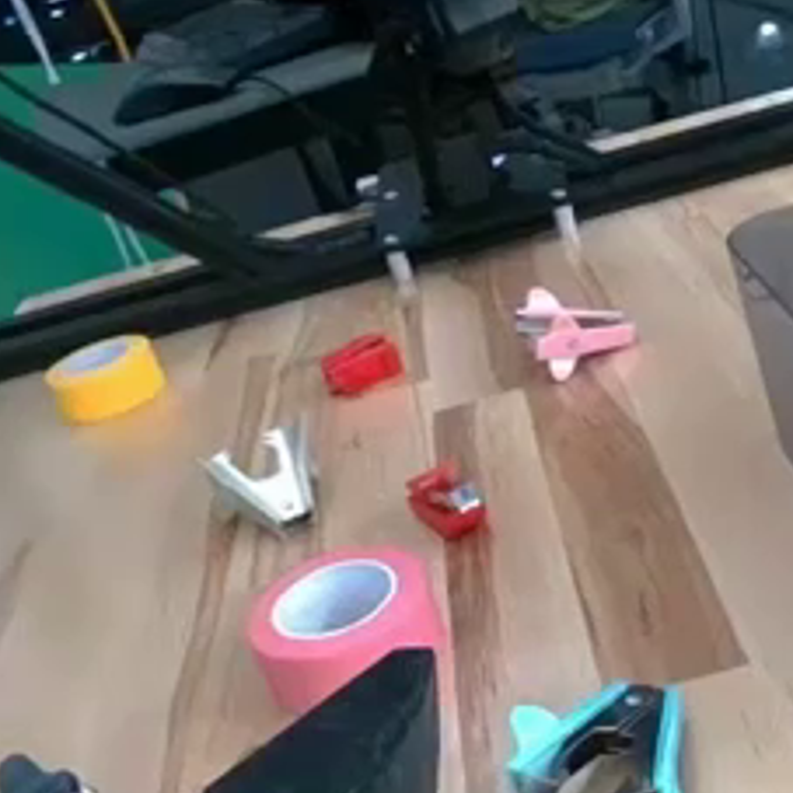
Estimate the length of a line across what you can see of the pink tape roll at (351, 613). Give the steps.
Real span ≈ 5.8 cm
Opposite edges: (256, 657), (427, 586)
Apparent span = √((427 - 256)² + (657 - 586)²) = 185 px
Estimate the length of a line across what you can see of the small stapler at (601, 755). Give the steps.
Real span ≈ 4.2 cm
Opposite edges: (519, 750), (680, 761)
Apparent span = √((680 - 519)² + (761 - 750)²) = 161 px
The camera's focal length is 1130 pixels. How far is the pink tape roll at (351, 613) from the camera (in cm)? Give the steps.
Depth = focal length × real span / apparent span = 1130 × 5.8 / 185 = 35.4 cm
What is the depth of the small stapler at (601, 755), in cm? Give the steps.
Depth = focal length × real span / apparent span = 1130 × 4.2 / 161 = 29.5 cm
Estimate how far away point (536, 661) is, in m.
0.361
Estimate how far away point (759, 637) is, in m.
0.345
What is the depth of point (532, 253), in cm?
69.5
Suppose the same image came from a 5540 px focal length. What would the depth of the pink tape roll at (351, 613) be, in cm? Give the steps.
Depth = focal length × real span / apparent span = 5540 × 5.8 / 185 = 173.7 cm
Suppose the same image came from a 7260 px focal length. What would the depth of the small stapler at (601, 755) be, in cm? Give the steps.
Depth = focal length × real span / apparent span = 7260 × 4.2 / 161 = 189.4 cm
